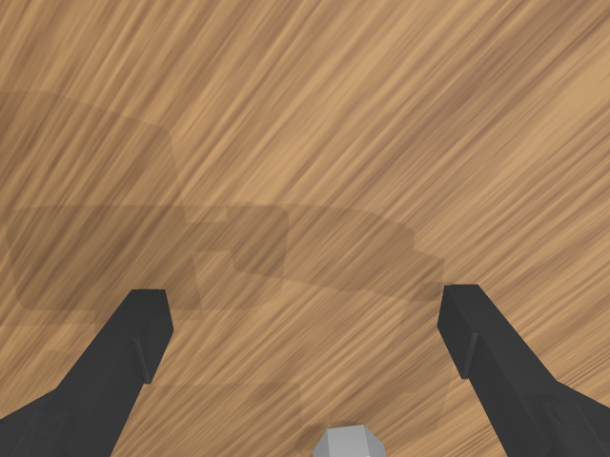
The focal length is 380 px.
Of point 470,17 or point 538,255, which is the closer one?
point 470,17

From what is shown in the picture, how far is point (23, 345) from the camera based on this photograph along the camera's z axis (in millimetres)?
131

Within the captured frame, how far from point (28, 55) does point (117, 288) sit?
0.069 meters

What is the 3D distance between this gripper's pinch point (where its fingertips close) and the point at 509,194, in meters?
0.070

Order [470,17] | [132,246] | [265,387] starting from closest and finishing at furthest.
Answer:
[470,17] < [132,246] < [265,387]

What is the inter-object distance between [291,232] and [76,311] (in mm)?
77

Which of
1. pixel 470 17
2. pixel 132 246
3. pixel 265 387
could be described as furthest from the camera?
pixel 265 387

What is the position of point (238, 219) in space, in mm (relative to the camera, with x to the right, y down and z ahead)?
(-20, -3, 114)

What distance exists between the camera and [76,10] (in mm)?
90

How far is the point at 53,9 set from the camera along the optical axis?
0.295 ft

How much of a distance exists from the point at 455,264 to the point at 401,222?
0.080ft

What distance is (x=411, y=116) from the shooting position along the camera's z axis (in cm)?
10.3

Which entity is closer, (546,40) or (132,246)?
(546,40)

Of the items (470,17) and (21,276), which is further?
(21,276)

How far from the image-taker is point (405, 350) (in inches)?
5.39

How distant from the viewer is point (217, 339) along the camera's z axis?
13.2cm

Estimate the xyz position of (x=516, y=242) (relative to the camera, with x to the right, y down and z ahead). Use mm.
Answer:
(67, 4, 120)

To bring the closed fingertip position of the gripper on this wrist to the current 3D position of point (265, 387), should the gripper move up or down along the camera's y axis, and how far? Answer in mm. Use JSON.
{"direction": "down", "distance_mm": 35}

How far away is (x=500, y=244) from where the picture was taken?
120 millimetres

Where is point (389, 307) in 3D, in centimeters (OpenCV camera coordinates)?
(2.9, 2.7, 12.9)

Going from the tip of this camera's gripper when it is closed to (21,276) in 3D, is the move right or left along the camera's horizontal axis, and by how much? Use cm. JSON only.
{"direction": "left", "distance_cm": 9.0}

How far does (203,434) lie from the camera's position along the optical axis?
152mm

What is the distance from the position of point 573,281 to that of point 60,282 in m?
0.168

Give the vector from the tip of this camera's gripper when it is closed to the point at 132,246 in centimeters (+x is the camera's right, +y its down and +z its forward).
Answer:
(-5.3, -1.9, 0.0)

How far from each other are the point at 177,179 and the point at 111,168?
1.8 centimetres

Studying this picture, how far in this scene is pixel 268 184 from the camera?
109 millimetres

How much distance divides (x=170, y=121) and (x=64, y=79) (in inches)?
1.07
